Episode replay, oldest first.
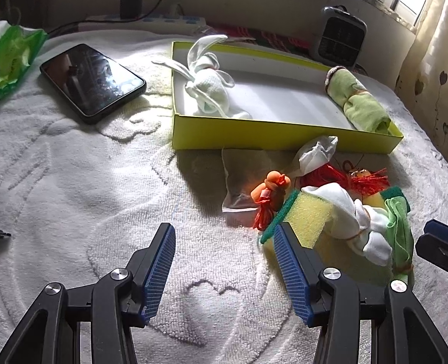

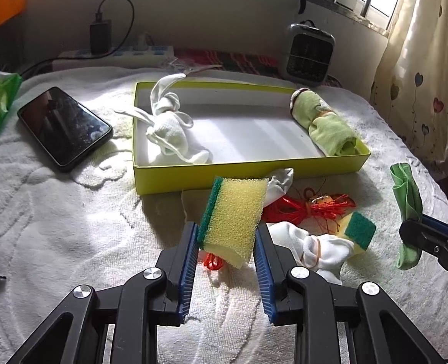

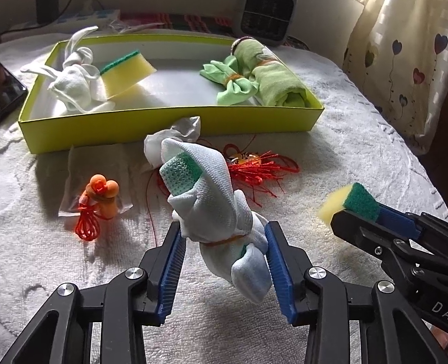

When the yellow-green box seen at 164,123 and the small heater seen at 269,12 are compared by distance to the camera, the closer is the yellow-green box.
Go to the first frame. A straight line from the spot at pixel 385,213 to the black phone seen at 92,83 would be 29.8 cm long.
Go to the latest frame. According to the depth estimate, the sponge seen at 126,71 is 17.9 cm from the camera.
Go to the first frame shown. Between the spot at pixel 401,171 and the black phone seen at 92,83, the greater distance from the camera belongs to the spot at pixel 401,171.
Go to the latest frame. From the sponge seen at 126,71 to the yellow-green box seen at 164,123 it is 6.8 cm.
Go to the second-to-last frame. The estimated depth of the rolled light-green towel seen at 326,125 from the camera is 27.2 cm.
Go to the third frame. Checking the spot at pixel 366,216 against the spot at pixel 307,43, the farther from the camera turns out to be the spot at pixel 307,43.
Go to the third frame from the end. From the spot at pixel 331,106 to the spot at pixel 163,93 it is 21.6 cm.
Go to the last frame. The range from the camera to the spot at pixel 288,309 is 7.0 cm.
